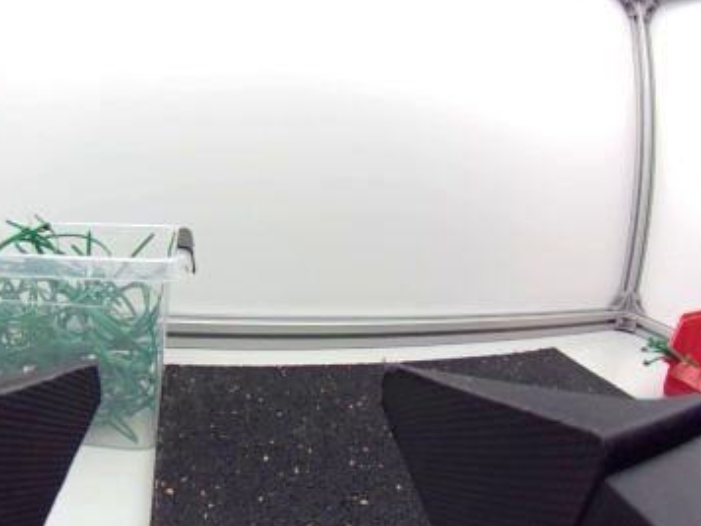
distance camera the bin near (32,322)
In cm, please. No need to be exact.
27 centimeters or so.

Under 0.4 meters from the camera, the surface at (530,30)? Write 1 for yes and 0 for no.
0

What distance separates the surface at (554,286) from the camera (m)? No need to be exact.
Around 0.84 meters.

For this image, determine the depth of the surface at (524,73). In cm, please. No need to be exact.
Depth: 72 centimeters.

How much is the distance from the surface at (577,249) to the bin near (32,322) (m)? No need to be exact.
About 0.92 meters, straight-line.

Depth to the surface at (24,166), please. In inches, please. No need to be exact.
It's 19 inches away.

